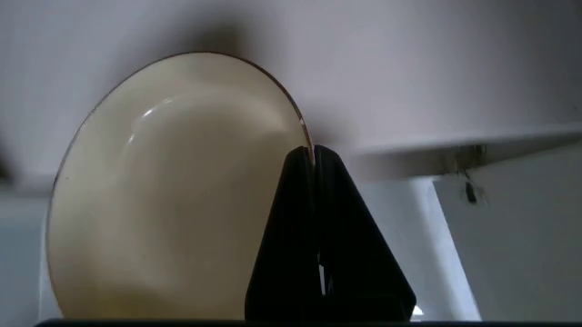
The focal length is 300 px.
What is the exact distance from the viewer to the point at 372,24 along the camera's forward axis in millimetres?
209

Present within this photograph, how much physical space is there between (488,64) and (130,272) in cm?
25.0

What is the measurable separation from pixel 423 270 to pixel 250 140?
0.47 metres

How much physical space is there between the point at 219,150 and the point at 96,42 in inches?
6.25

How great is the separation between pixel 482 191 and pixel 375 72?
0.723ft

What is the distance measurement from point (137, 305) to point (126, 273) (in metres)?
0.02

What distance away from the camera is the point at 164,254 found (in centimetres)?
17.3

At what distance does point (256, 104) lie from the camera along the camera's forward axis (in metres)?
0.17

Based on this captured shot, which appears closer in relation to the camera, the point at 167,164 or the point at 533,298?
the point at 167,164

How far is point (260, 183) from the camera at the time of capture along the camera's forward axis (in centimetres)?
16.7

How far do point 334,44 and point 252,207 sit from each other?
128 millimetres

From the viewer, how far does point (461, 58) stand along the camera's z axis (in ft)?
0.64

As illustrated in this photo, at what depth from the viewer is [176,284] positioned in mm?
166

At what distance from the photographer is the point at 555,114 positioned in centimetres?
17.8

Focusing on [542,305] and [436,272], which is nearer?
[542,305]

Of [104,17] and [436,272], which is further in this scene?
[436,272]

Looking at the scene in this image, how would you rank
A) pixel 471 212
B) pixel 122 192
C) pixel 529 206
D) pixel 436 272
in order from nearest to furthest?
pixel 122 192 → pixel 529 206 → pixel 471 212 → pixel 436 272

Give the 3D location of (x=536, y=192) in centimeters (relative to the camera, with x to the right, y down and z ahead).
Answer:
(20.1, 2.2, 24.6)

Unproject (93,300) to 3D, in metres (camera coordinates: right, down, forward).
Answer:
(-0.102, 0.069, 0.153)

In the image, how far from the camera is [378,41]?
0.676 ft

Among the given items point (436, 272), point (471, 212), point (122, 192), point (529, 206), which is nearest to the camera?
point (122, 192)

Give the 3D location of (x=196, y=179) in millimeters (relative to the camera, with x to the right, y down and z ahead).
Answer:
(-57, 9, 181)

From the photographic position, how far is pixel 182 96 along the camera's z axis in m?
0.18
